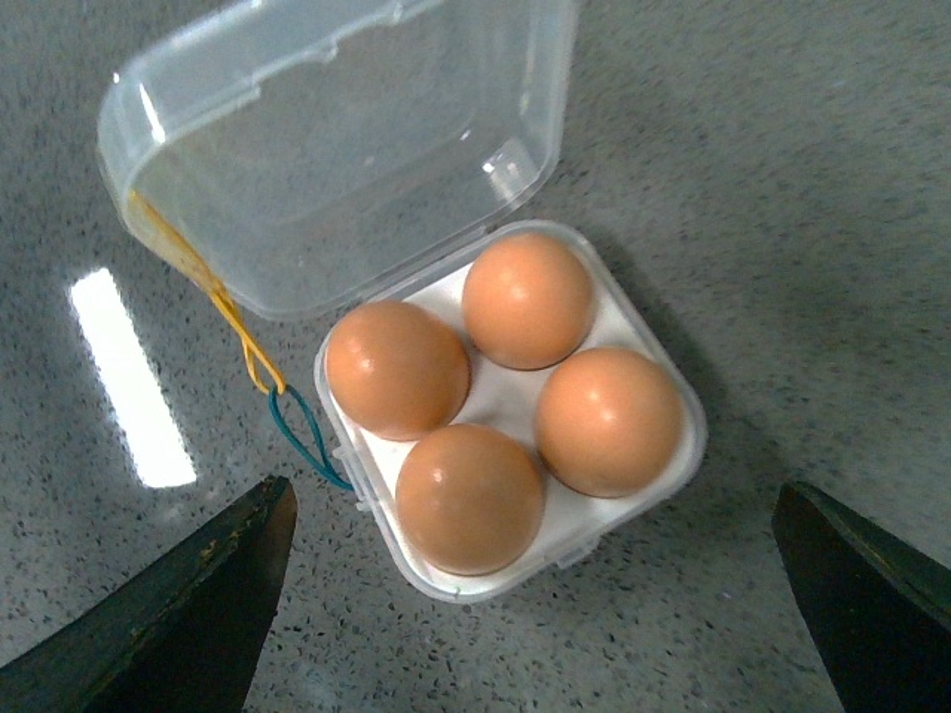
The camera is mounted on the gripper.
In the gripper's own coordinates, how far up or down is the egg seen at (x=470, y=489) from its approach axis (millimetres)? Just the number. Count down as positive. 32
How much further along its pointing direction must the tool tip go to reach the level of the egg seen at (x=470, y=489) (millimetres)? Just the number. 38
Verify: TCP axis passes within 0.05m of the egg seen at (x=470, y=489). yes
